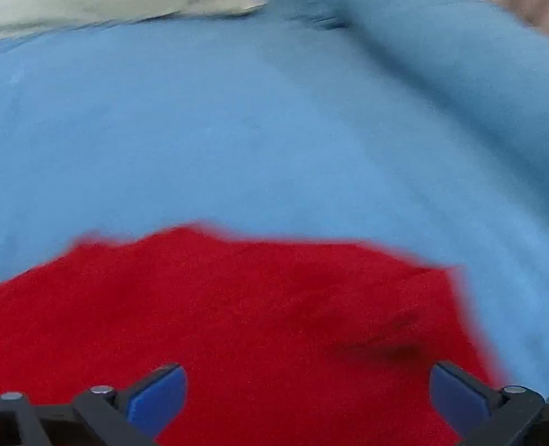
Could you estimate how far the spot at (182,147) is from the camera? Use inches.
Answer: 15.6 in
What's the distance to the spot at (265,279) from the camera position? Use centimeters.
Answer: 27.8 cm
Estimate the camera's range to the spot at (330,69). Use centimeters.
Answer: 65.5 cm
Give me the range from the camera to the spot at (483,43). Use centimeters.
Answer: 51.6 cm
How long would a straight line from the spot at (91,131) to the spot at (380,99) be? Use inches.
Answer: 16.0 in
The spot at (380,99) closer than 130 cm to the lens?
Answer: yes
